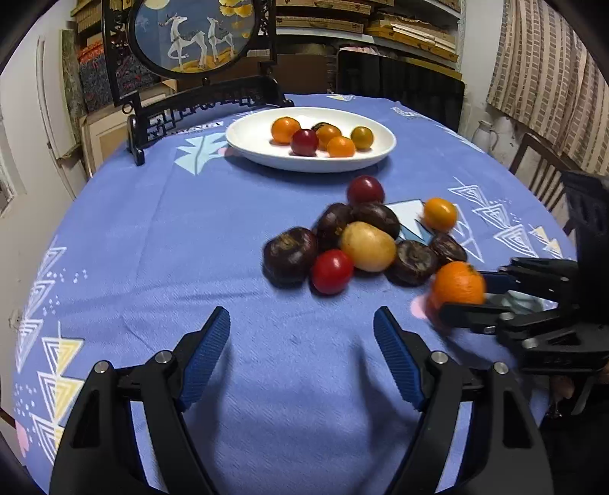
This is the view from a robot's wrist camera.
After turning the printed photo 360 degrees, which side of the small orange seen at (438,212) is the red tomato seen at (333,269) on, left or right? left
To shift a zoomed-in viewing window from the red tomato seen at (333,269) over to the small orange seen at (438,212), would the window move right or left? right
